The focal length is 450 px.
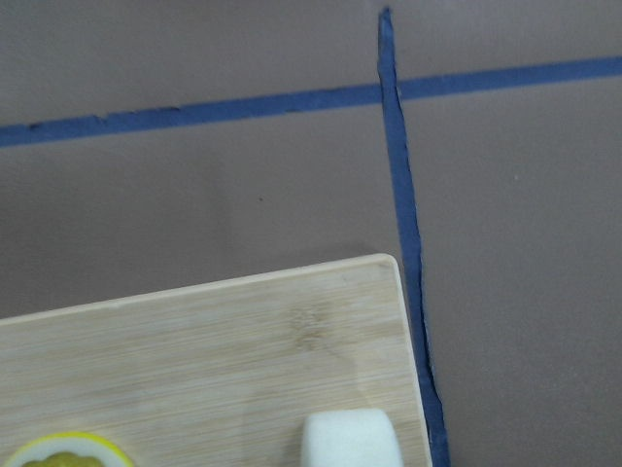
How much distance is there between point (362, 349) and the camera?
198mm

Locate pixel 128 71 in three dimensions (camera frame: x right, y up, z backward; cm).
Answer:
(-8.5, 7.7, -21.0)

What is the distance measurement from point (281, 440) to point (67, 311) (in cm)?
10.7

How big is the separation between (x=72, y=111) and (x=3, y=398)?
129 mm

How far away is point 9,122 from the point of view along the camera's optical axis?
8.16 inches

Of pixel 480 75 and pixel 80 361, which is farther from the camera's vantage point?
pixel 480 75

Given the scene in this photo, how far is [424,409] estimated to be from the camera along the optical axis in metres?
0.21

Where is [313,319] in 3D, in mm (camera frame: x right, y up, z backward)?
(1, -36, -197)

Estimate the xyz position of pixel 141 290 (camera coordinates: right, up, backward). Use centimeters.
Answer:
(-7.8, -2.5, -20.7)

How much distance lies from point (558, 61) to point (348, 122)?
0.11 m

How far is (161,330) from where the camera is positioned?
194 mm

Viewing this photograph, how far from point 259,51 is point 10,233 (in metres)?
0.14

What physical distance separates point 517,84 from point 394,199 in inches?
3.28

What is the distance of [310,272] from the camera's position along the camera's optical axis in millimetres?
198

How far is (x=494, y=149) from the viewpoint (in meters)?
0.22

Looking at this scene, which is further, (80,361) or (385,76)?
(385,76)

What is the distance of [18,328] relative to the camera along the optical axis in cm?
19.2

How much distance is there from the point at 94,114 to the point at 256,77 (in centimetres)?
7.6

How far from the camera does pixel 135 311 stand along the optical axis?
194 millimetres

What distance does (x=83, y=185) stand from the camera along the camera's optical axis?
20.7cm
